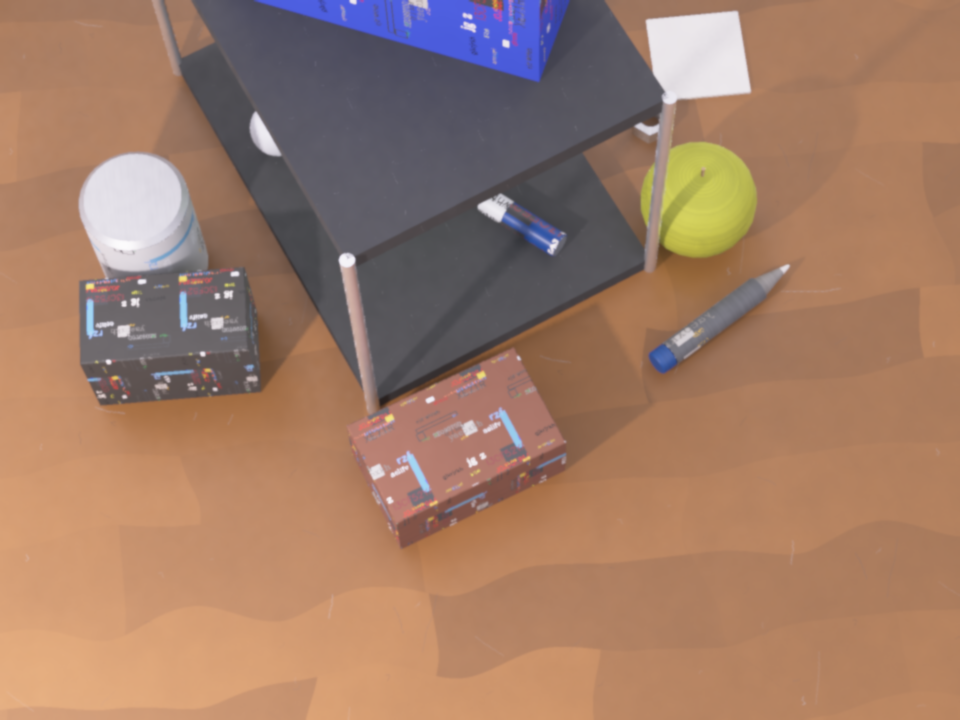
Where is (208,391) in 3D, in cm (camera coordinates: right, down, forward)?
(-19.0, 2.2, 156.1)

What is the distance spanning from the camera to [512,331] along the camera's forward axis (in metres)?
1.573

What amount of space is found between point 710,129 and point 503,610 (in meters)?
0.395

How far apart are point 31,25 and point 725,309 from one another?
56.8 centimetres

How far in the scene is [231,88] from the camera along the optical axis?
1.648m

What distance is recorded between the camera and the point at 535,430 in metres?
1.495

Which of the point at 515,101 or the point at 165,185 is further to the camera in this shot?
the point at 165,185

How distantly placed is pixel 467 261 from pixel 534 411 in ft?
0.477

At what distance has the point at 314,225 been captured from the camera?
160.4cm

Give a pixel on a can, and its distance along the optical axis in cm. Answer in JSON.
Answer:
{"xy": [141, 217], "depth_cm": 150.3}

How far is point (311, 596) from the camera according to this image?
1514 millimetres

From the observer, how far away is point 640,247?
1592 millimetres

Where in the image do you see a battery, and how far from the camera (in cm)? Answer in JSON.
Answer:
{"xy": [524, 224], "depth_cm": 158.1}

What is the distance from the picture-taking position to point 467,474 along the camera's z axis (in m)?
1.484

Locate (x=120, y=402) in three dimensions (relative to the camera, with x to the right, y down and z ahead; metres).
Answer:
(-0.252, 0.030, 1.567)

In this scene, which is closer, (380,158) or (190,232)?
(380,158)

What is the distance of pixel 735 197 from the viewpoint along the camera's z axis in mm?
1547

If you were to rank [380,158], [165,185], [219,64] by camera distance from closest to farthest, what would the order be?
[380,158], [165,185], [219,64]

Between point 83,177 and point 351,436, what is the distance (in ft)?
1.015
